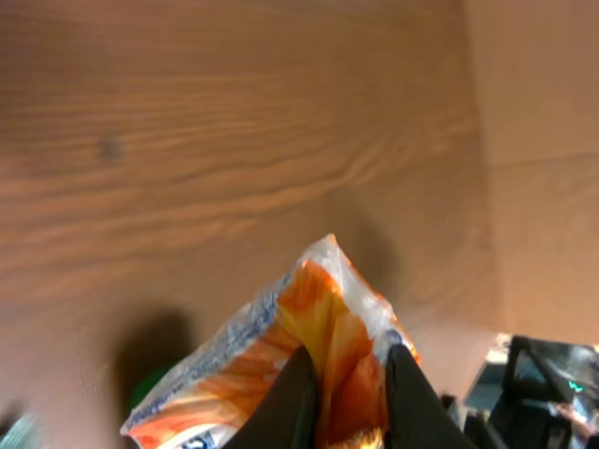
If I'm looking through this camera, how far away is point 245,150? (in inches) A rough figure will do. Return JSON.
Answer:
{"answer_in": 14}
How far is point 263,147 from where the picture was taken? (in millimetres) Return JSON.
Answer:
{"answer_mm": 377}
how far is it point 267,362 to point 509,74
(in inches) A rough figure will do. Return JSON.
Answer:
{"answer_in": 33}
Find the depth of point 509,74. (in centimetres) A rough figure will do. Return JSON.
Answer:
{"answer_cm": 75}
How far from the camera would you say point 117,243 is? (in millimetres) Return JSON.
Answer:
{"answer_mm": 281}
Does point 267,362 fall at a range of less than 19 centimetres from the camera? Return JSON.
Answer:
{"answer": true}
